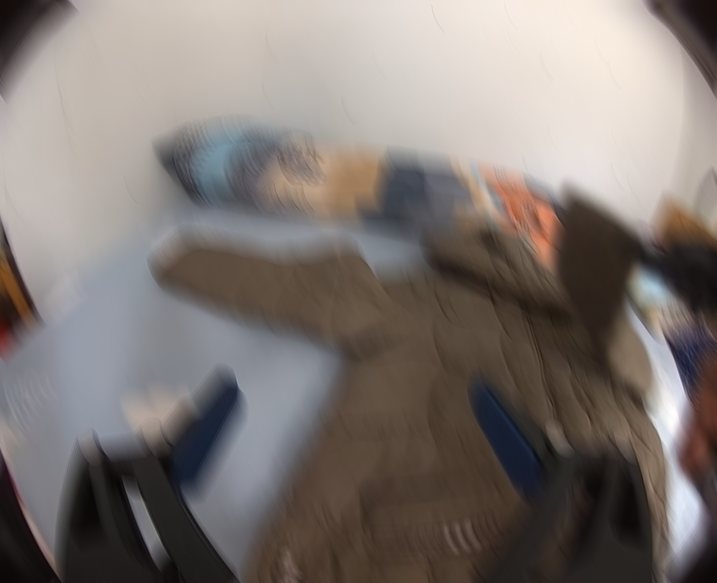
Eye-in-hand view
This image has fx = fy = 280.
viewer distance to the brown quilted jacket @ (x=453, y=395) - 26.6 centimeters
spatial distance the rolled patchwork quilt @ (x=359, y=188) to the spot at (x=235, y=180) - 31.8 centimeters
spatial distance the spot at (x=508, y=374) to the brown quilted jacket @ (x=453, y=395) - 9.2 centimeters
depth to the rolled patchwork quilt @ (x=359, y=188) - 62.0 centimeters
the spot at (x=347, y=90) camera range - 83.2 centimeters
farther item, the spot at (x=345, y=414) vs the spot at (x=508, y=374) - the spot at (x=508, y=374)
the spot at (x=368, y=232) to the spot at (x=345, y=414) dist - 47.5 centimeters
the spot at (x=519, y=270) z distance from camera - 44.2 centimeters
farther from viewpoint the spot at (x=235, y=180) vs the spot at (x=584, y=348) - the spot at (x=235, y=180)
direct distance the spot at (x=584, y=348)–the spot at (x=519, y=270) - 18.7 centimeters
